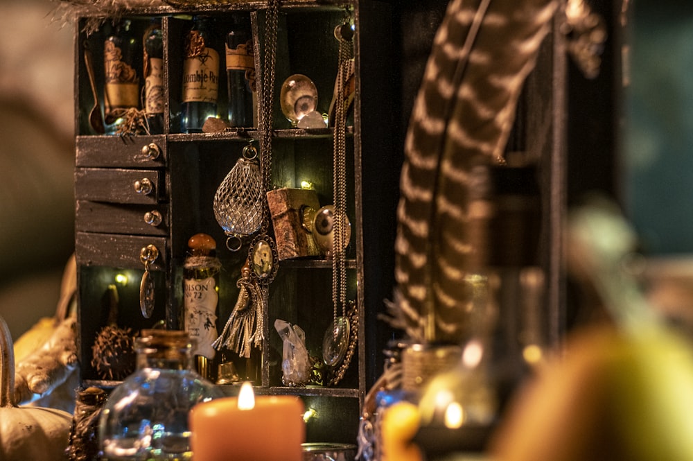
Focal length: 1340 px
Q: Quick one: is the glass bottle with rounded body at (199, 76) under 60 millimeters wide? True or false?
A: True
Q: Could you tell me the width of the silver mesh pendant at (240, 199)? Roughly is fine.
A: It's about 41 millimeters across.
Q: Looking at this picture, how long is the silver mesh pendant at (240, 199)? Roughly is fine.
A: close to 76 millimeters
